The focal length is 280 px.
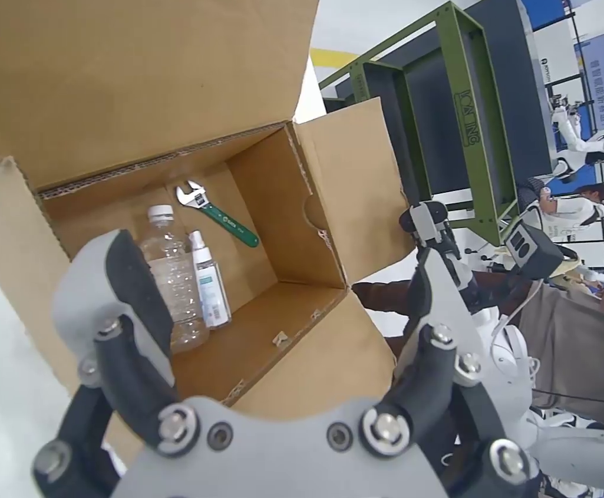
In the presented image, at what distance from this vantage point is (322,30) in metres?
1.85

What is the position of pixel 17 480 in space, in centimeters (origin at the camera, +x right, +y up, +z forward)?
(-31.2, -25.6, 26.3)

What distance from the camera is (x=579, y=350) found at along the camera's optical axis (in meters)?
0.71

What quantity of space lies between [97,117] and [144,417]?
194 mm

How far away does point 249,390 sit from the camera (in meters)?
0.27

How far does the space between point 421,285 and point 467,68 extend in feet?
3.15

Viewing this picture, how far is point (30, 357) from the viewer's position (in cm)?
27.2

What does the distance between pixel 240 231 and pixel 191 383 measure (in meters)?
0.22

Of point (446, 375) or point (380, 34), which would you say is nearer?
point (446, 375)

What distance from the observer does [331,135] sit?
1.122 ft

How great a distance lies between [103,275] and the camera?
3.09 inches

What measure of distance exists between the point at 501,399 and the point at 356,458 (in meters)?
0.44

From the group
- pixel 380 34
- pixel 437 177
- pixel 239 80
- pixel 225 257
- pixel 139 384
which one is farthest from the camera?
pixel 380 34

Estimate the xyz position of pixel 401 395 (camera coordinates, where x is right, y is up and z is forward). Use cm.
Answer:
(2.4, -3.6, 7.0)

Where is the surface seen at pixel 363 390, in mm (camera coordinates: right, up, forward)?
(72, -165, 337)

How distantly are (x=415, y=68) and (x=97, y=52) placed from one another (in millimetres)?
1344

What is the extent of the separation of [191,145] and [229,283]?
0.23m

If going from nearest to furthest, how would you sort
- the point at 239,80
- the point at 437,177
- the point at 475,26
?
the point at 239,80 → the point at 475,26 → the point at 437,177

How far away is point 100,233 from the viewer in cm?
31.4

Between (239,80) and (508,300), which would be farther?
(508,300)

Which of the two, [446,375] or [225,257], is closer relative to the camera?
[446,375]

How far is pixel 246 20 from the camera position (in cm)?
19.5

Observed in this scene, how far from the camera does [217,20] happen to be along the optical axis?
179 mm
